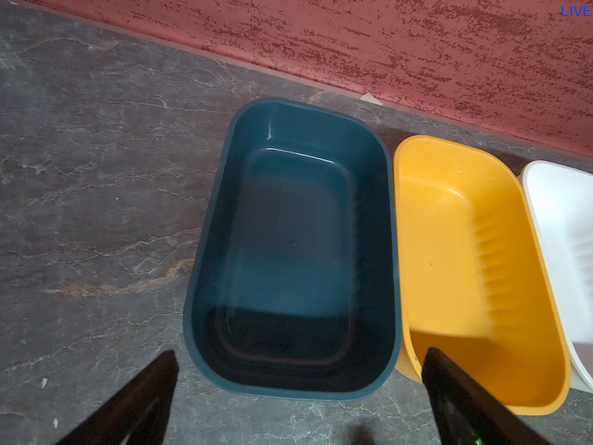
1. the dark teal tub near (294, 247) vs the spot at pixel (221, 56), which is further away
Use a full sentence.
Depth comparison of the dark teal tub near (294, 247) and the spot at pixel (221, 56): the farther is the spot at pixel (221, 56).
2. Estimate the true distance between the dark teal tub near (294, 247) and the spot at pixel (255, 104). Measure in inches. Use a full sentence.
The segment joining the dark teal tub near (294, 247) and the spot at pixel (255, 104) has a length of 5.5 inches.
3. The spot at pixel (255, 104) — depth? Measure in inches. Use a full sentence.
The estimated depth of the spot at pixel (255, 104) from the camera is 9.8 inches.
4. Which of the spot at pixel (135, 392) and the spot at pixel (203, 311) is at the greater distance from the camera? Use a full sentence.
In this photo, of the spot at pixel (135, 392) and the spot at pixel (203, 311), the more distant one is the spot at pixel (203, 311).
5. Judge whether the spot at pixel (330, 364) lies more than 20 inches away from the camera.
no
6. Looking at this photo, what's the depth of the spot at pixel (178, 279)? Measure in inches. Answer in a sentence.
The distance from the camera to the spot at pixel (178, 279) comes out to 9.4 inches.
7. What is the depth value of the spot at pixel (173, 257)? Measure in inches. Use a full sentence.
Seen from the camera, the spot at pixel (173, 257) lies at a depth of 9.7 inches.
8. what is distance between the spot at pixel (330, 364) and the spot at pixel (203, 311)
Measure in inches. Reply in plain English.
Straight-line distance, the spot at pixel (330, 364) to the spot at pixel (203, 311): 4.8 inches.
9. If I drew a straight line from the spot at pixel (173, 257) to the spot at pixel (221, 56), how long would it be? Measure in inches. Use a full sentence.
distance from the spot at pixel (173, 257) to the spot at pixel (221, 56) is roughly 10.8 inches
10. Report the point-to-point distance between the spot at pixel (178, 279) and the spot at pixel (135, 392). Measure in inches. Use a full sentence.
distance from the spot at pixel (178, 279) to the spot at pixel (135, 392) is roughly 7.0 inches
